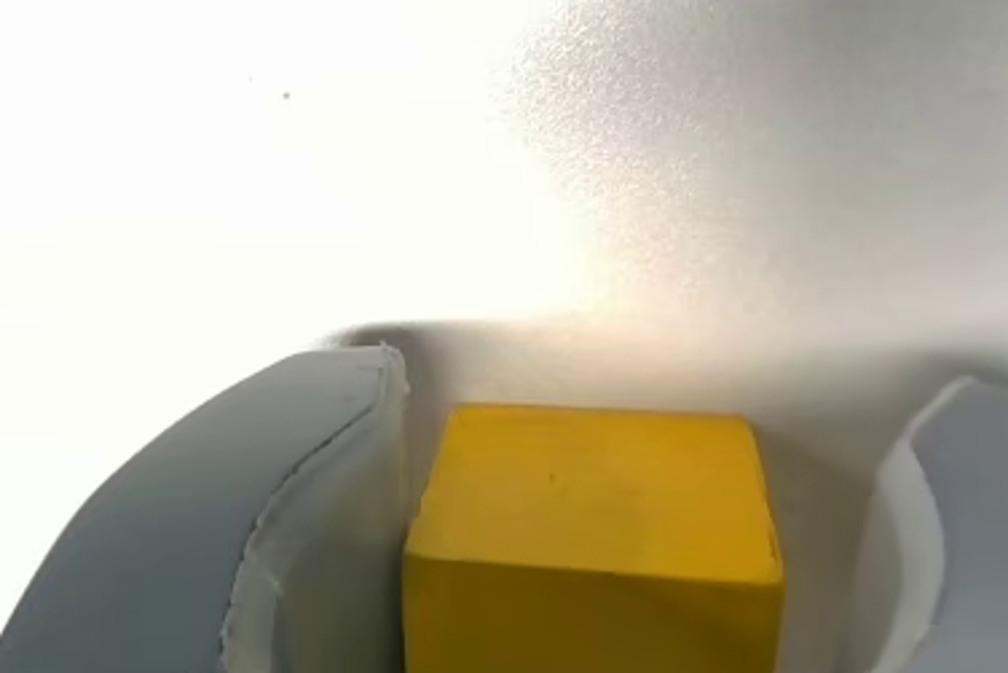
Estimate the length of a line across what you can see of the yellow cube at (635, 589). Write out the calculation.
Real size ≈ 4.0 cm
Edge pixels: (403, 589), (784, 589)
Size in the image = 784 - 403 = 381 px
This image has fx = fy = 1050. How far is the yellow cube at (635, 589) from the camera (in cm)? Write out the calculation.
Distance = focal length · real size / size in the image = 1050 · 4.0 / 381 = 11.0 cm
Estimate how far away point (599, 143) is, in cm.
12.8
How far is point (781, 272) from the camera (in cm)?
13.0
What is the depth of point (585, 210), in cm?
13.2
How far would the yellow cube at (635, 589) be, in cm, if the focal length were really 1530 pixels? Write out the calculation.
Distance = focal length · real size / size in the image = 1530 · 4.0 / 381 = 16.1 cm
